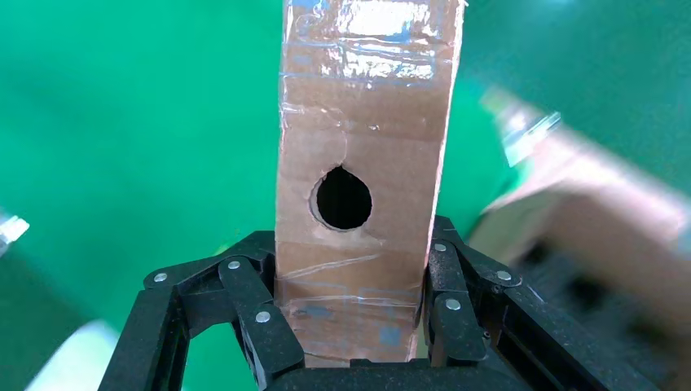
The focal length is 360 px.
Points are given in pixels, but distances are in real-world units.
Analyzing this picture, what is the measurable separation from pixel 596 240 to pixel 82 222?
0.740 m

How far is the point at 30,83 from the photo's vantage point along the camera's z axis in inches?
22.69

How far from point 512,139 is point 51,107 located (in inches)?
28.31

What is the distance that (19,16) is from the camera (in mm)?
590

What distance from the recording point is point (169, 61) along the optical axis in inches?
21.70

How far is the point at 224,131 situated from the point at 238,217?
0.131 meters

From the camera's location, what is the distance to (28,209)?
55.3 cm

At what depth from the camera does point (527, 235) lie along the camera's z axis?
47.8 cm

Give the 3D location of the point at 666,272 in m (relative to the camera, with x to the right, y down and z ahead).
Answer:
(0.406, 0.093, 0.449)

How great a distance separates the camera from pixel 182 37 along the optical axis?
1.809 feet

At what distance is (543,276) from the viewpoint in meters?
0.470

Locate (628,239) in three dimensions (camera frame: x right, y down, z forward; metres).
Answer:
(0.365, 0.052, 0.458)

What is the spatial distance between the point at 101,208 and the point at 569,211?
679mm

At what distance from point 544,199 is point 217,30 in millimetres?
540

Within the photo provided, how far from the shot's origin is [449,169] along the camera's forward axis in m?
0.513

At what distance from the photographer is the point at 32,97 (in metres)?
0.574

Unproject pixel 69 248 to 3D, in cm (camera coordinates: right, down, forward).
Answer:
(-42.8, 7.6, 54.1)

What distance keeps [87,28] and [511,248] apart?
73.8 centimetres
